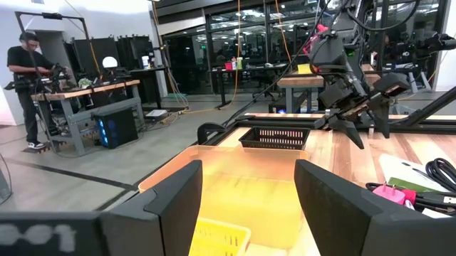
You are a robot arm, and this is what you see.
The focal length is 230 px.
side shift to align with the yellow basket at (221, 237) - 2.1 cm to the left
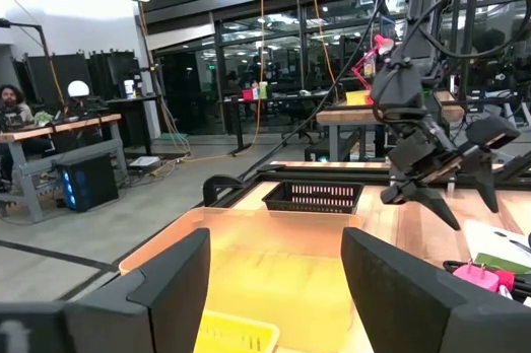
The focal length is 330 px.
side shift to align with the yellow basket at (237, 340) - 2.1 cm to the left
